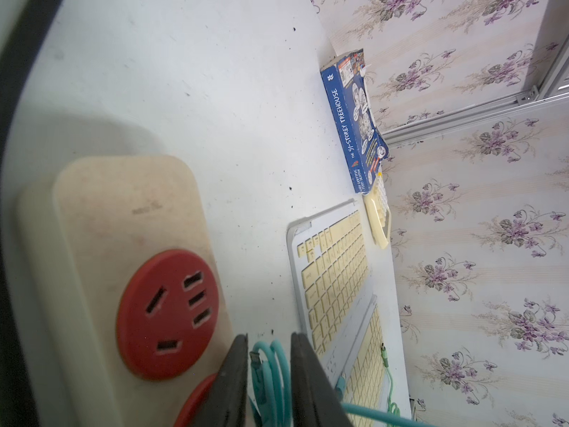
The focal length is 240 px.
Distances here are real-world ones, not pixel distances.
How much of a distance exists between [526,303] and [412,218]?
0.31 metres

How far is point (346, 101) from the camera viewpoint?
357 mm

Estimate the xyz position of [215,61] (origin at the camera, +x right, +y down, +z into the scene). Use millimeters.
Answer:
(-46, -93, 153)

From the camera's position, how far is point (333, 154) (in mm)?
346

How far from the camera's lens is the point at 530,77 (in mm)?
626

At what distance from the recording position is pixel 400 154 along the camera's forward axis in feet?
2.69

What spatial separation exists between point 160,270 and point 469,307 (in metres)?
0.84

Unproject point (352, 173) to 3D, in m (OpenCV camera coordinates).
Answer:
(0.113, -0.064, 0.409)

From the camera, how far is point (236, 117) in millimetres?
165

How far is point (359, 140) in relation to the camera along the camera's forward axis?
39.2 cm

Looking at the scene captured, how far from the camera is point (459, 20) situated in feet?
1.57

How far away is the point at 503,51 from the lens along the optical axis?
553 millimetres

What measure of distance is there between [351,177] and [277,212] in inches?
10.11

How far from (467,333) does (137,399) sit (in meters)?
0.84

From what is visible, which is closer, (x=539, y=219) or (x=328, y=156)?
(x=328, y=156)

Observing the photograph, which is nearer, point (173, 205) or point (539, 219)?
point (173, 205)

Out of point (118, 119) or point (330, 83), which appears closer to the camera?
point (118, 119)
